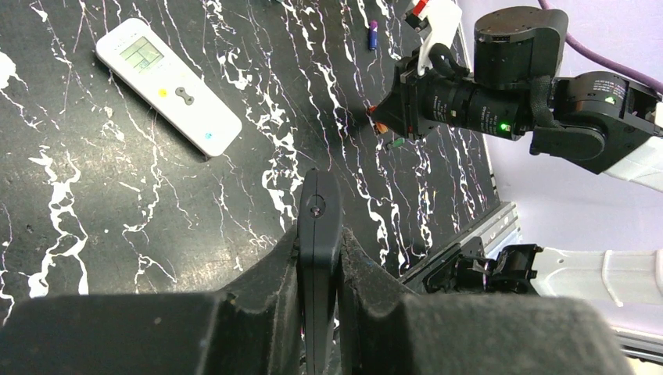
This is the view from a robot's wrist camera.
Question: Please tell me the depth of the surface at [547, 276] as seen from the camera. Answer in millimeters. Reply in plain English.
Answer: The surface at [547, 276] has a depth from the camera of 471mm.

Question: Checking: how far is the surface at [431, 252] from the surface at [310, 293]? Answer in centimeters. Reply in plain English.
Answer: The direct distance between the surface at [431, 252] and the surface at [310, 293] works out to 50.6cm.

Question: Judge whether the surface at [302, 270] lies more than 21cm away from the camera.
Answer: No

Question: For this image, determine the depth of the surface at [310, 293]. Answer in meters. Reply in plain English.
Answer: Relative to the camera, the surface at [310, 293] sits at a depth of 0.108m.

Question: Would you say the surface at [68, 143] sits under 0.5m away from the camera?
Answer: Yes

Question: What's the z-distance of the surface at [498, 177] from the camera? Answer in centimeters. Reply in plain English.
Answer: Relative to the camera, the surface at [498, 177] sits at a depth of 79.6cm.

